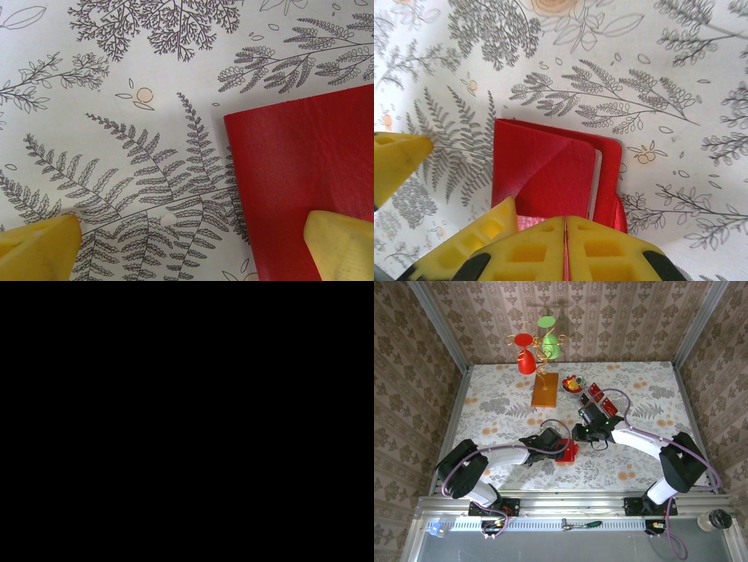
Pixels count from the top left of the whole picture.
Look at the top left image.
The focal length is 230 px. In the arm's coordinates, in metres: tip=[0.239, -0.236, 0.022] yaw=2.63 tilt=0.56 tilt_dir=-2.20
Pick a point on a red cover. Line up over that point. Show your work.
Red cover: at (298, 176)
Going straight down, the gripper lands at: (191, 219)
Offset right in the image ≈ 0.044 m
Offset up in the image ≈ 0.020 m
Image right, in the arm's axes = (cos(yaw), sin(yaw)) = (cos(2.63), sin(2.63)) = (-0.872, 0.490)
Image up, in the arm's axes = (-sin(yaw), cos(yaw)) = (-0.490, -0.872)
Move = offset right × image right + offset up × image up = 0.044 × (-0.872, 0.490) + 0.020 × (-0.490, -0.872) = (-0.048, 0.004) m
New position = tip + move = (0.239, -0.236) + (-0.048, 0.004) = (0.191, -0.232) m
Distance to move = √((-0.048)² + 0.004²) = 0.048 m
Lined up already (within 0.02 m)? 0.048 ≥ 0.02, so no
